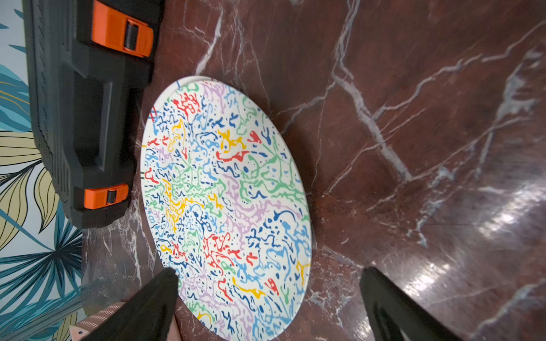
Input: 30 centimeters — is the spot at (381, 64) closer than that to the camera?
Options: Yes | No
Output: Yes
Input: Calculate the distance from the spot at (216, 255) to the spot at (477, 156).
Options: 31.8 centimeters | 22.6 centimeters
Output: 22.6 centimeters
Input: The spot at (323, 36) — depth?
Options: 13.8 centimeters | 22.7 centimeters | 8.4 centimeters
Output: 13.8 centimeters
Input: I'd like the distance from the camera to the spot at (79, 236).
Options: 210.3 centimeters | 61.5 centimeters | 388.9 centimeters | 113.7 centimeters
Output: 61.5 centimeters
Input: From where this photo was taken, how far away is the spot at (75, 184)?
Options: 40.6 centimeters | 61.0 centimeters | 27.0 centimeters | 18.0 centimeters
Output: 27.0 centimeters
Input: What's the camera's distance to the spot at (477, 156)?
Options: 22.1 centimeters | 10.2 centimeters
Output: 10.2 centimeters
